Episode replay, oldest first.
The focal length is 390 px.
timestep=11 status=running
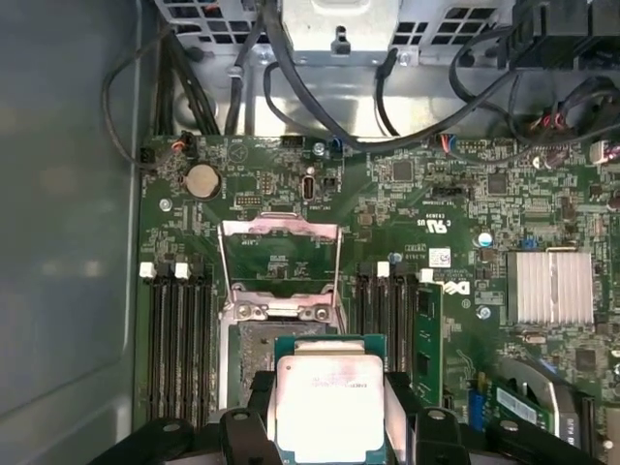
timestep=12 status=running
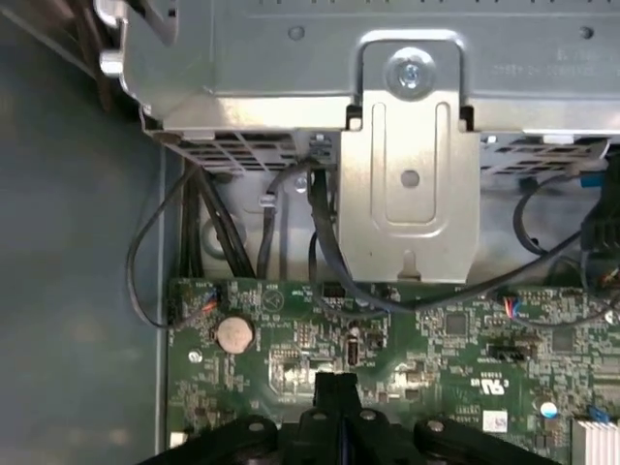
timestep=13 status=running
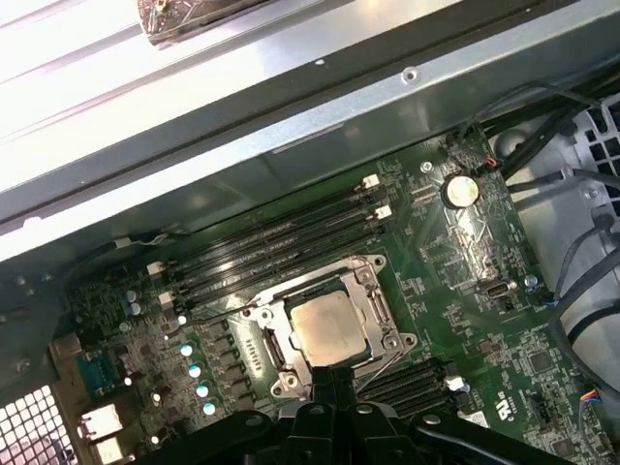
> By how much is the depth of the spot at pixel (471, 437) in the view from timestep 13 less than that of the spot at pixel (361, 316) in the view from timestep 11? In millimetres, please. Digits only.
129
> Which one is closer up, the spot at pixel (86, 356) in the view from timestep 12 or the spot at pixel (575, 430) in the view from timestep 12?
spot at pixel (86, 356) in the view from timestep 12
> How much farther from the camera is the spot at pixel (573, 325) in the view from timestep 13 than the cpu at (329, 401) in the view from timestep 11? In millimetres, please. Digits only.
109
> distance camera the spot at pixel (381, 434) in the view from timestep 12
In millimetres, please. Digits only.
99
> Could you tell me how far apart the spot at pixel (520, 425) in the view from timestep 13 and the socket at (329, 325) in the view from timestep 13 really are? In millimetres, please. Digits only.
143
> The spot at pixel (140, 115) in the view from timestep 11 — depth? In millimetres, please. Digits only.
240
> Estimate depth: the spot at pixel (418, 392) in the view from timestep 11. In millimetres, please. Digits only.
215
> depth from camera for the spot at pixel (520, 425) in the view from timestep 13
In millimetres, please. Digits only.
249
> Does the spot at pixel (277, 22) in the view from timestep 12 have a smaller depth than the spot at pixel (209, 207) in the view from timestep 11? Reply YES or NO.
YES
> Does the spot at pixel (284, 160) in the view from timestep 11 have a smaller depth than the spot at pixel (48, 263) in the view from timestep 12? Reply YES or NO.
NO
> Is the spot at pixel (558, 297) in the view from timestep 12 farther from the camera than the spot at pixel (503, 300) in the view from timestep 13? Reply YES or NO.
NO
